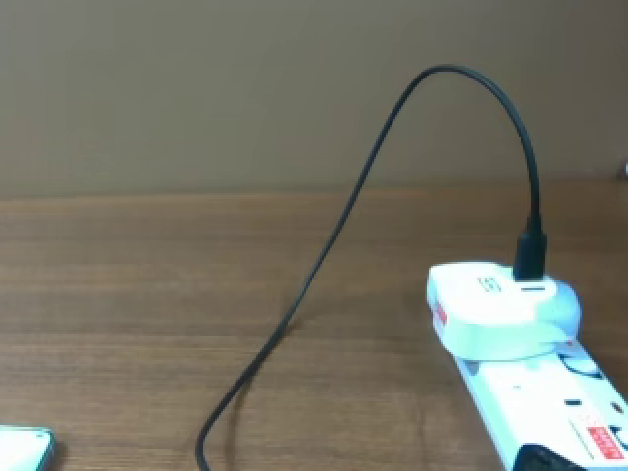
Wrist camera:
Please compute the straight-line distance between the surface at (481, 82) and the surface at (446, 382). About 30.7 cm apart.
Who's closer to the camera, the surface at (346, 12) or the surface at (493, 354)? The surface at (493, 354) is closest.
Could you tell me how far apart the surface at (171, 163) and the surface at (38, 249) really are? About 15.6 cm.
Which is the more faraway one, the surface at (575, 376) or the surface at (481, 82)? The more distant is the surface at (481, 82).
